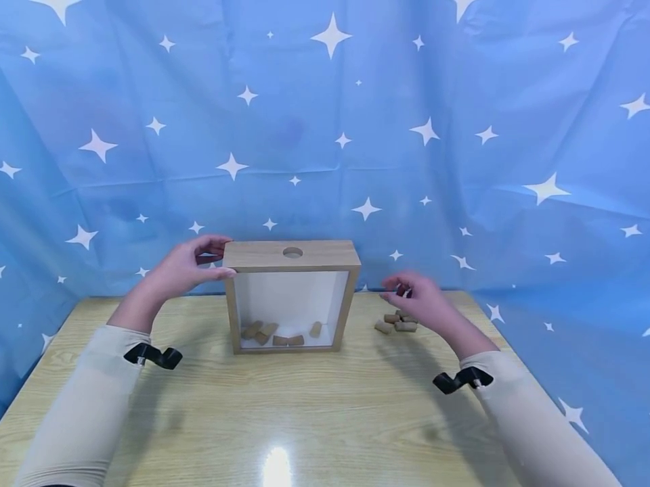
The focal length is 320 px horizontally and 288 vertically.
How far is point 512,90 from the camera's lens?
50.6 centimetres

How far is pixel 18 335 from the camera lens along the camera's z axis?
0.53m

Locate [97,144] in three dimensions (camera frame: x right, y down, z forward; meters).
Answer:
(-0.401, -0.194, 0.514)

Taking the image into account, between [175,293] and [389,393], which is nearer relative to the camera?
[175,293]

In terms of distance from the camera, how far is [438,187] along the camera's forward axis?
2.247ft

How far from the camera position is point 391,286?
641 mm

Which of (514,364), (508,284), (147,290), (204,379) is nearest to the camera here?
(147,290)

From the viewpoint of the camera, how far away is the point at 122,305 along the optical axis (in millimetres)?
419

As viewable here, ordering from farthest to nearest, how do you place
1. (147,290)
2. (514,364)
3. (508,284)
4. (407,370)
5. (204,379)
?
(508,284) > (407,370) > (204,379) > (514,364) > (147,290)

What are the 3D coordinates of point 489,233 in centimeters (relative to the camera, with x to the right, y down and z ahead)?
(32.5, -2.2, 69.7)

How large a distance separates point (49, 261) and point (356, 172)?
65.8cm

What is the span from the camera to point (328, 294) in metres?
0.67

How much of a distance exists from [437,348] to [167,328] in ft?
1.95

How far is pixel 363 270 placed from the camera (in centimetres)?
82.8

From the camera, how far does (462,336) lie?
0.52 meters

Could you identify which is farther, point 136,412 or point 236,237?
point 236,237

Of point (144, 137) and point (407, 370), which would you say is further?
point (407, 370)

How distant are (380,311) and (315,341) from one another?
0.20 m

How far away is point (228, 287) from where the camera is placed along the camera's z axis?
0.53 metres

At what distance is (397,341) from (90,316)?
69.8cm

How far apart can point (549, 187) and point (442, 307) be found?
0.953 ft

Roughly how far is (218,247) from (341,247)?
216 millimetres

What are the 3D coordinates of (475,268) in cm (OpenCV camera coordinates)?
(34.2, 6.6, 79.5)
